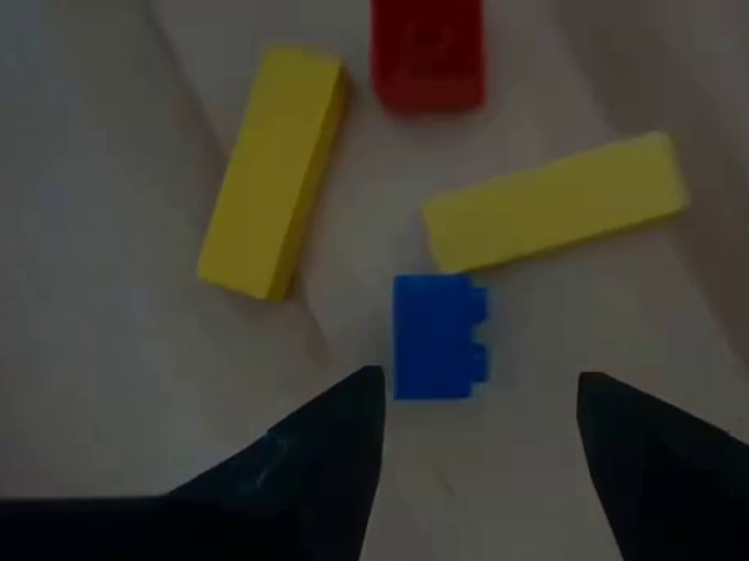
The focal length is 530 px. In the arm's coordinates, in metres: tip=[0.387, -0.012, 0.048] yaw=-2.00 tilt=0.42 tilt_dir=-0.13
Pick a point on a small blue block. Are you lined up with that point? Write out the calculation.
Small blue block: pixel (439, 333)
Going straight down, the gripper lands at: (494, 371)
Offset right in the image ≈ -0.014 m
Offset up in the image ≈ 0.010 m
Image right, in the arm's axes = (cos(yaw), sin(yaw)) = (cos(-2.00), sin(-2.00)) = (-0.416, -0.909)
Image up, in the arm's axes = (-sin(yaw), cos(yaw)) = (0.909, -0.416)
Move = offset right · image right + offset up · image up = -0.014 · (-0.416, -0.909) + 0.010 · (0.909, -0.416) = (0.015, 0.009) m
Goal = tip + move = (0.387, -0.012) + (0.015, 0.009) = (0.402, -0.003) m
Distance to move = √(0.015² + 0.009²) = 0.017 m
Lined up (within 0.02 m)? 0.017 < 0.02, so yes
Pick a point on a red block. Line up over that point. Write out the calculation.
Red block: pixel (425, 53)
Going straight down, the gripper lands at: (494, 371)
Offset right in the image ≈ -0.019 m
Offset up in the image ≈ 0.088 m
Image right, in the arm's axes = (cos(yaw), sin(yaw)) = (cos(-2.00), sin(-2.00)) = (-0.416, -0.909)
Image up, in the arm's axes = (-sin(yaw), cos(yaw)) = (0.909, -0.416)
Move = offset right · image right + offset up · image up = -0.019 · (-0.416, -0.909) + 0.088 · (0.909, -0.416) = (0.088, -0.019) m
Goal = tip + move = (0.387, -0.012) + (0.088, -0.019) = (0.475, -0.031) m
Distance to move = √(0.088² + (-0.019)²) = 0.090 m
Already lined up (within 0.02 m)? 0.090 ≥ 0.02, so no
